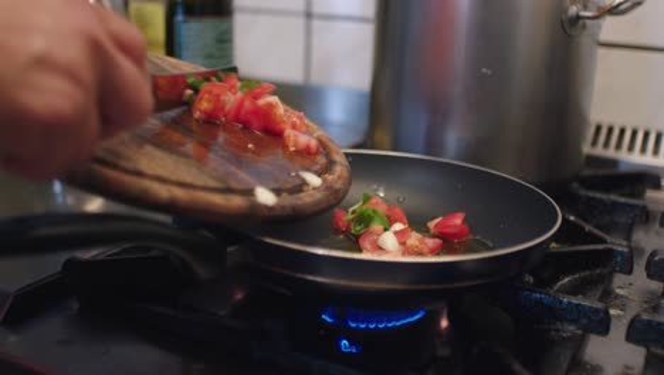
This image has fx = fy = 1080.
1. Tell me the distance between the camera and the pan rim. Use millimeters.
Approximately 794 millimetres.
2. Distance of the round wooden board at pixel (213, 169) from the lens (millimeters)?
Around 807 millimetres.
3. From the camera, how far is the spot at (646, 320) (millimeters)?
The camera is 812 millimetres from the spot at (646, 320).
